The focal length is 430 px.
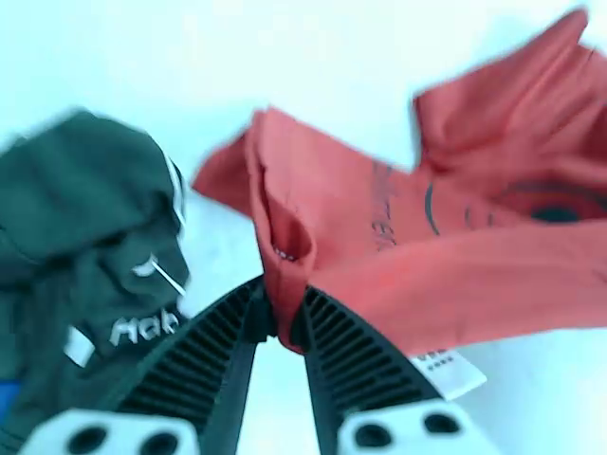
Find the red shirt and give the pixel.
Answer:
(397, 238)

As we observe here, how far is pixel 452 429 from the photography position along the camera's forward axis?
2.99 inches

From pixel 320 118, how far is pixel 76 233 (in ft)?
0.582

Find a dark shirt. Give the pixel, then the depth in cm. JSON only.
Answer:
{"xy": [86, 238], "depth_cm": 25.6}

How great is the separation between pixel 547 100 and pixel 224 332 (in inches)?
11.03

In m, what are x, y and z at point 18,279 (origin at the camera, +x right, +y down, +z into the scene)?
(-0.167, 0.029, 0.252)

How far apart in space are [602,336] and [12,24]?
49.1 centimetres

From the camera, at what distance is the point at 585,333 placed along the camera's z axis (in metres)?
0.288

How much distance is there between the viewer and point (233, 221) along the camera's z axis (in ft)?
1.015

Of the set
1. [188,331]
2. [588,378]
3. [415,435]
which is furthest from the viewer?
[588,378]

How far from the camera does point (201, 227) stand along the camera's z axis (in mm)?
310

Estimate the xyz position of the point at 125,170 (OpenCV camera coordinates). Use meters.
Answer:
(-0.111, -0.037, 0.268)

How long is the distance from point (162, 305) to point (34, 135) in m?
0.135

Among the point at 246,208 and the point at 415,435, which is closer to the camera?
the point at 415,435

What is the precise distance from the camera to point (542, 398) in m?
0.286

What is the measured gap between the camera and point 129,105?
1.058 feet

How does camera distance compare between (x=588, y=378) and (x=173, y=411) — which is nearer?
(x=173, y=411)

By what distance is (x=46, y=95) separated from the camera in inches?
12.96

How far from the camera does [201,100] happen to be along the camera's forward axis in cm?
31.8
